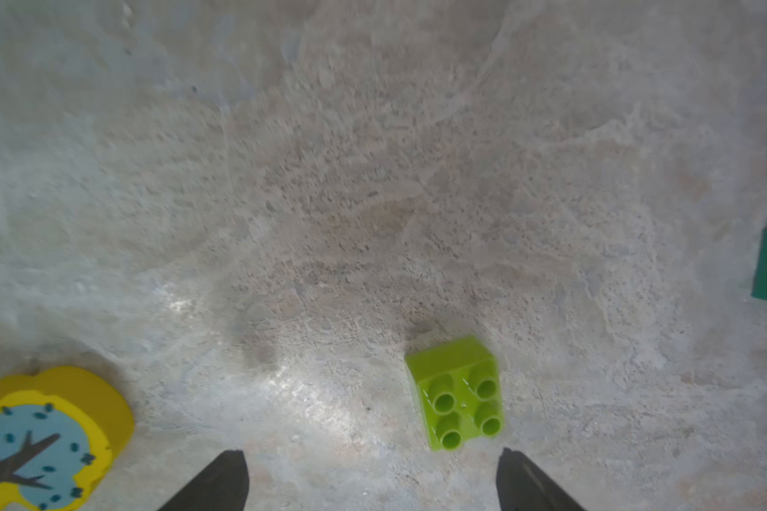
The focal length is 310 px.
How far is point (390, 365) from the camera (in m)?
0.127
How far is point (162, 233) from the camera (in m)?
0.100
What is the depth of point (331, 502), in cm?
14.3
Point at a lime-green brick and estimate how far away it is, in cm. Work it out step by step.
Position in the image: (454, 370)
Edge pixels: (419, 404), (498, 381)
Size in the image = sqrt((498 - 419)^2 + (404 - 381)^2) = 82 px
Physical size: about 3.1 cm
Depth = focal length * physical size / size in the image = 310 * 3.1 / 82 = 11.7 cm
